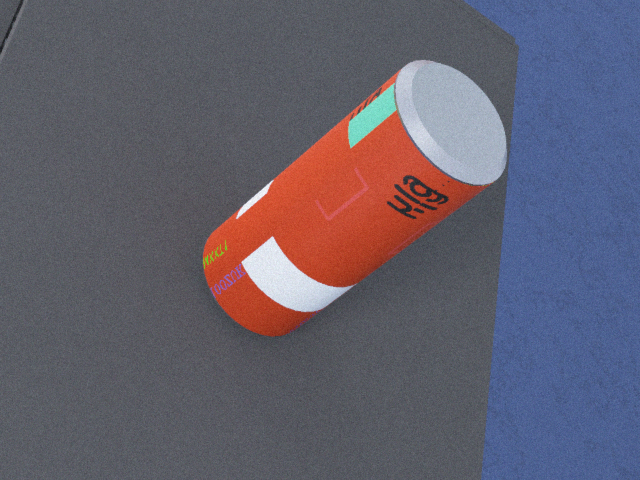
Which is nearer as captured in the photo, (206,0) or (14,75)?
(14,75)

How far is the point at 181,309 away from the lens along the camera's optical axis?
1.980 ft

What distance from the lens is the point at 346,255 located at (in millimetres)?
572

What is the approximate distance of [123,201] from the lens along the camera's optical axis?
61.3 cm

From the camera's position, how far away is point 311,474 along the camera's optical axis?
603 millimetres

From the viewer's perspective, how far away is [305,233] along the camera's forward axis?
1.877ft

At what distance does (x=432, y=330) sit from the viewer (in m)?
0.692

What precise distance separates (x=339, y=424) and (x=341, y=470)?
0.83 inches

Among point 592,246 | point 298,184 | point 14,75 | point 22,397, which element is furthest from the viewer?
point 592,246

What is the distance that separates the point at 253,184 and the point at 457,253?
4.72 inches

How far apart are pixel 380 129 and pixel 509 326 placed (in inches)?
104.98

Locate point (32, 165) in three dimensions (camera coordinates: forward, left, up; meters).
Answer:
(0.592, 0.113, 0.029)

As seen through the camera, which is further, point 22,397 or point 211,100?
point 211,100

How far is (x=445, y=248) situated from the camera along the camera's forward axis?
72.7 centimetres

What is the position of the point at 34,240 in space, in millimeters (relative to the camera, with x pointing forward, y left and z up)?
(575, 108, 0)

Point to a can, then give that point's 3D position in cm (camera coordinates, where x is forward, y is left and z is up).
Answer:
(356,198), at (55.3, -1.3, 1.5)

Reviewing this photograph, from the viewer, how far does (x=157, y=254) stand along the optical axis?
2.002 feet

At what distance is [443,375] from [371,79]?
6.41 inches
